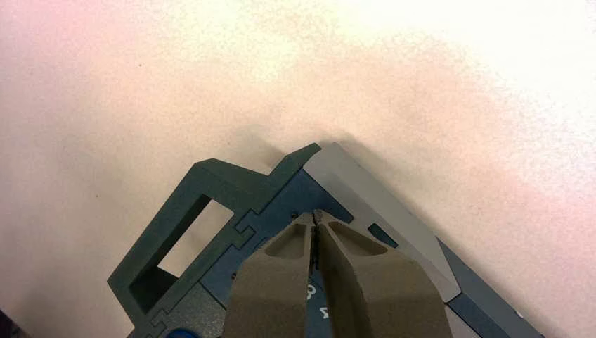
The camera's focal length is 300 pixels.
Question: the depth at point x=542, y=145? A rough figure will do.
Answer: 20 centimeters

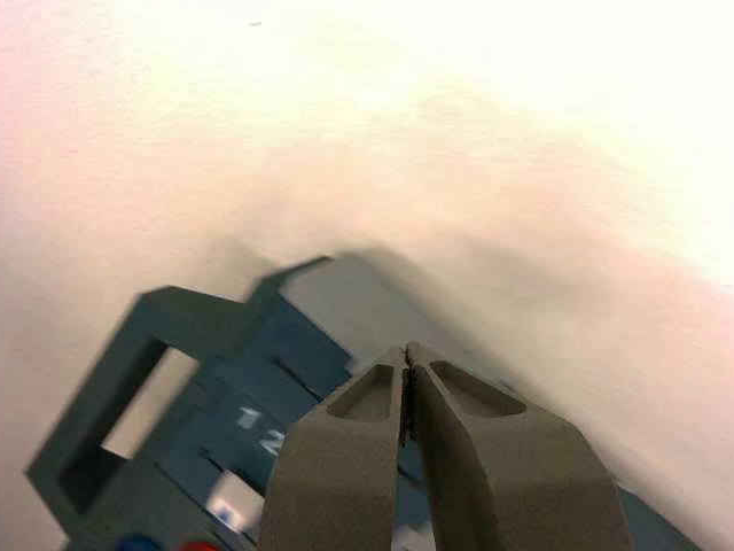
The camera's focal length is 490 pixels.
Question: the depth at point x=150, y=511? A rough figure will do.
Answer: 22 centimeters

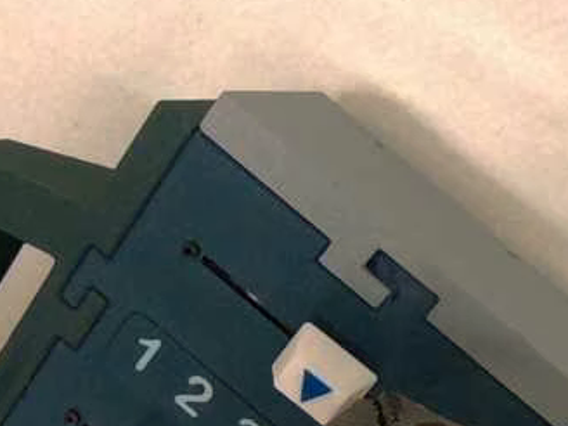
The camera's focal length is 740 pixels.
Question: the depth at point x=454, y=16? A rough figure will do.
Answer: 23 centimeters

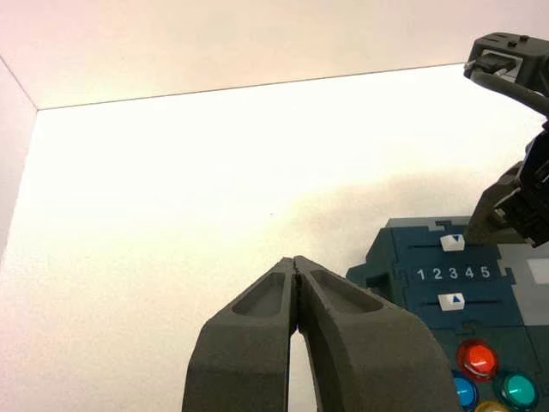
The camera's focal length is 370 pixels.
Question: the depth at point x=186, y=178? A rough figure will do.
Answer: 51 centimeters

